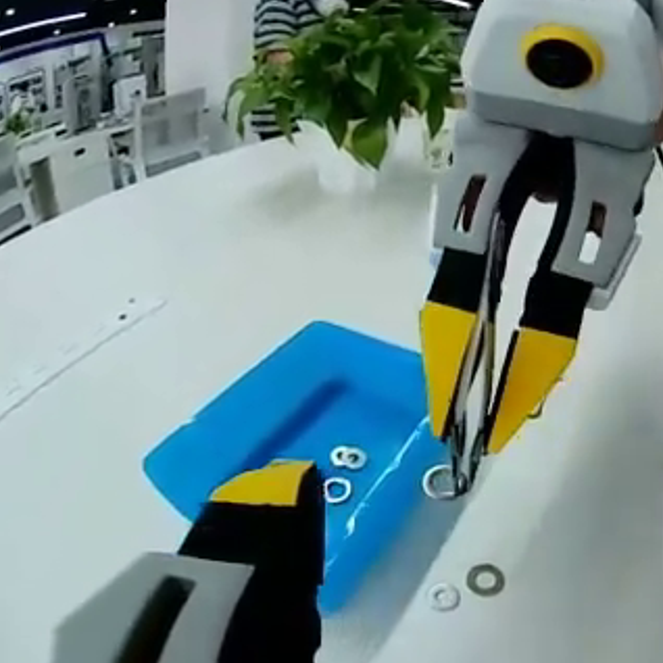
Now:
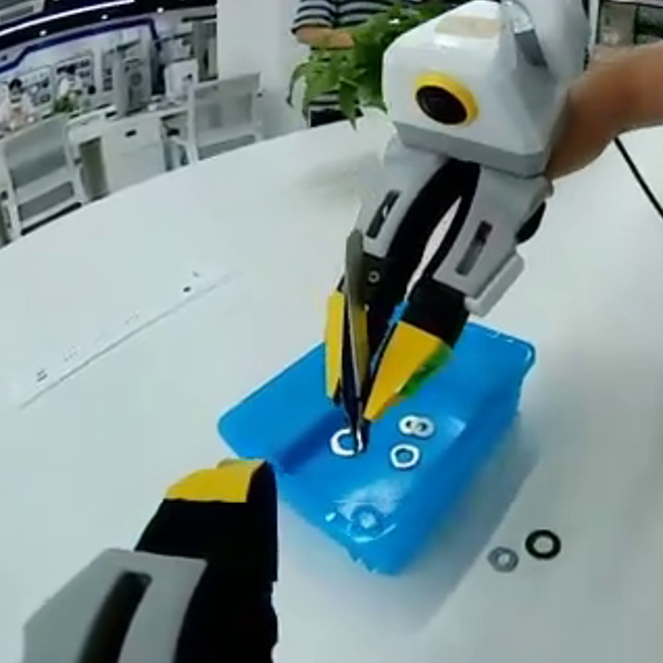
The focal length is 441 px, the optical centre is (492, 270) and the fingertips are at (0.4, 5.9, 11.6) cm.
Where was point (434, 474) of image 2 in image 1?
[374, 507]
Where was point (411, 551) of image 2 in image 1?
[350, 590]
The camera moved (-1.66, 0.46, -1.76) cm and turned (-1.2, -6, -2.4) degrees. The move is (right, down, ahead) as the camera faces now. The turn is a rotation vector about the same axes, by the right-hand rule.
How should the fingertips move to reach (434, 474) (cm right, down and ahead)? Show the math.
In image 1: (374, 507)
Lens distortion: too large to triangulate
Depth by eye ~ 19.2 cm
Right of the camera ~ -2.7 cm
Down from the camera ~ 9.7 cm
From the fingertips = (right, down, depth) - fingertips = (-2.7, 9.7, 19.2) - (0.4, 5.9, 11.6) = (-3.1, 3.8, 7.6) cm
Between the fingers? no
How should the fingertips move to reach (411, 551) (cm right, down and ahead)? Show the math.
In image 1: (350, 590)
Lens distortion: too large to triangulate
Depth by eye ~ 19.1 cm
Right of the camera ~ -4.1 cm
Down from the camera ~ 14.5 cm
From the fingertips = (right, down, depth) - fingertips = (-4.1, 14.5, 19.1) - (0.4, 5.9, 11.6) = (-4.5, 8.6, 7.5) cm
Between the fingers? no
